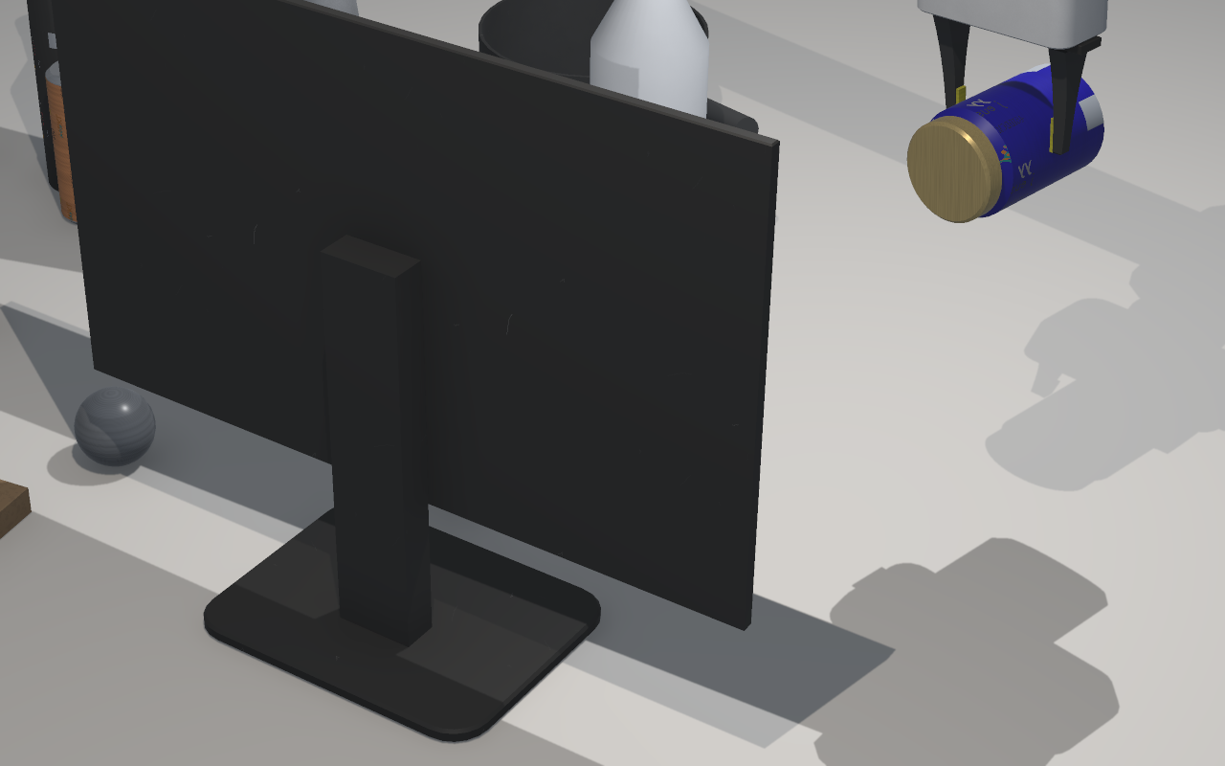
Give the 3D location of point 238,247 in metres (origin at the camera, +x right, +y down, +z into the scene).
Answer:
(-0.231, -0.084, 1.488)

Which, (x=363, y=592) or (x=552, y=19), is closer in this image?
(x=363, y=592)

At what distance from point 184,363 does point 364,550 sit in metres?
0.180

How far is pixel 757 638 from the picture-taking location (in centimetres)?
156.0

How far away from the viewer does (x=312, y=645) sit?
152.9 cm

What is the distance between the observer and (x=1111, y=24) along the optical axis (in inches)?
94.40

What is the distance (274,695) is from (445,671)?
0.108m

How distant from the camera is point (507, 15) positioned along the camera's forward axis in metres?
2.145

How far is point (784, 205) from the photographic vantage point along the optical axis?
206.3 centimetres

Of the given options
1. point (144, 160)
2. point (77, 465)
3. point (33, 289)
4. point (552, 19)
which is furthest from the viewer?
point (552, 19)

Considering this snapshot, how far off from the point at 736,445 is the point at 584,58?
3.079 ft

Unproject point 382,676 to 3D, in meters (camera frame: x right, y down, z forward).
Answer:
(-0.144, 0.183, 1.505)

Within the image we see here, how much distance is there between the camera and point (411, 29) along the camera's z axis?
2360 mm

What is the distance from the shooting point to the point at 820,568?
5.330 feet

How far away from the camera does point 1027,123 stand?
1.457m

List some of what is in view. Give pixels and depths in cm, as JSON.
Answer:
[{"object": "monitor", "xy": [430, 327], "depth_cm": 142.7}]

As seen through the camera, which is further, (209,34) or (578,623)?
(578,623)

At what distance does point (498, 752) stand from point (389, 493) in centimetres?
17.0
